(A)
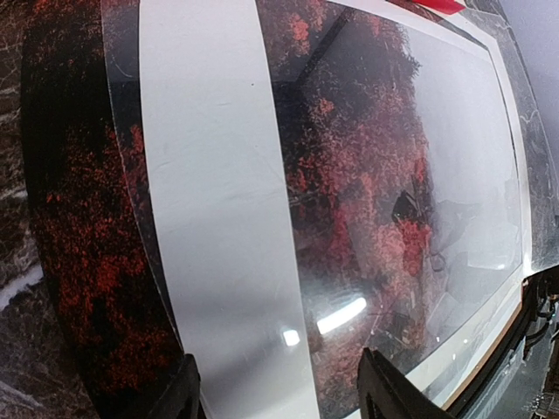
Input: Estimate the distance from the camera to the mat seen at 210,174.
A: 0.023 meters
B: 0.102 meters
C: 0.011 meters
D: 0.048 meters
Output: B
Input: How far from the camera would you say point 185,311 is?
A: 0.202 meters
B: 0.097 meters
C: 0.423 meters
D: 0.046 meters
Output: B
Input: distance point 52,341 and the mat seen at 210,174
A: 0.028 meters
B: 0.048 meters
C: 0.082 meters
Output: C
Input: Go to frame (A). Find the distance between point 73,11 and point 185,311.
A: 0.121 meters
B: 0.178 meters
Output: A
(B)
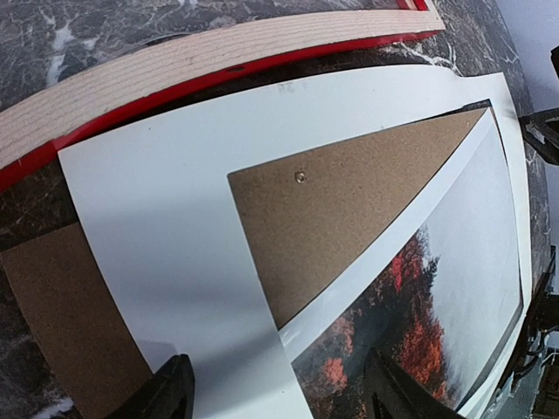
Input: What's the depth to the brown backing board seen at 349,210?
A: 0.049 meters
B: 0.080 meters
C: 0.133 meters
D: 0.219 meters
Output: C
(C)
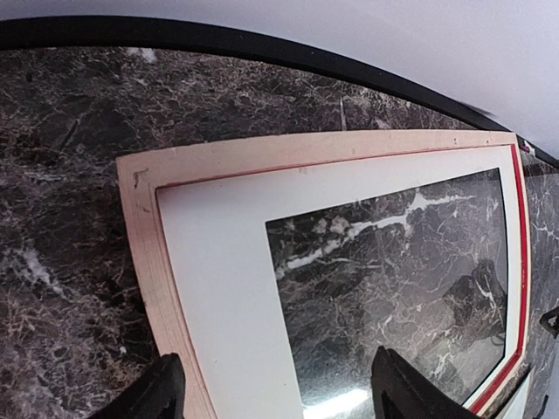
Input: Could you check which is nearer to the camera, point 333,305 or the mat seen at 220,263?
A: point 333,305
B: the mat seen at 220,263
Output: B
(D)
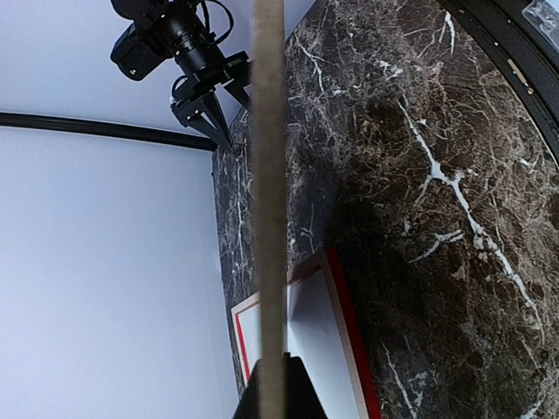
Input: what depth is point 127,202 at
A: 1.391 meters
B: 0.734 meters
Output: B
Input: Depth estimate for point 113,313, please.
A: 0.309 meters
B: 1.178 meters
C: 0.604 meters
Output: C
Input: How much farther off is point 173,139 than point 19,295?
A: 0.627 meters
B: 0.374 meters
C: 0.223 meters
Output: B
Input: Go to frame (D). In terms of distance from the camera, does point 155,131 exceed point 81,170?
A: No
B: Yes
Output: B
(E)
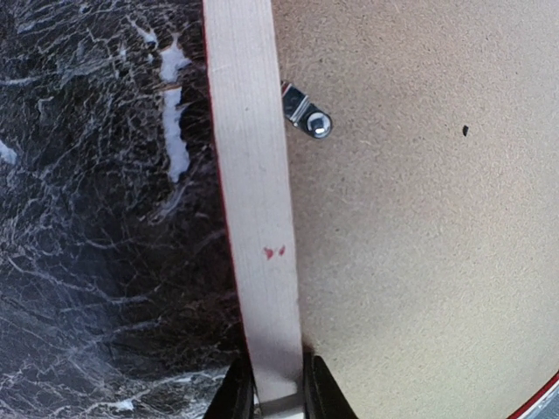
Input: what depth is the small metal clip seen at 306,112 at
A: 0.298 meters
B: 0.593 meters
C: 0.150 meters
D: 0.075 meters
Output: D
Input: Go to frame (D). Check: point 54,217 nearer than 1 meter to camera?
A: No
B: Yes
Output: B
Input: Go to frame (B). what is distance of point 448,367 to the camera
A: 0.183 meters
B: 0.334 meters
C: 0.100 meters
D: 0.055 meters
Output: A
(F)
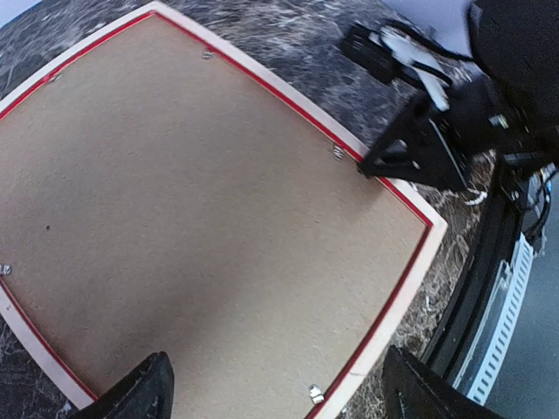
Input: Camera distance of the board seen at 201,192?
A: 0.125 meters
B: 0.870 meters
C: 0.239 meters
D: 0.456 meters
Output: C
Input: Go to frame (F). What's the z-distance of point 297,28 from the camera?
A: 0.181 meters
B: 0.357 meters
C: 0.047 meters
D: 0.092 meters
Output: B
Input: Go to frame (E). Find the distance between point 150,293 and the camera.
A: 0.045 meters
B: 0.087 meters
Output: B
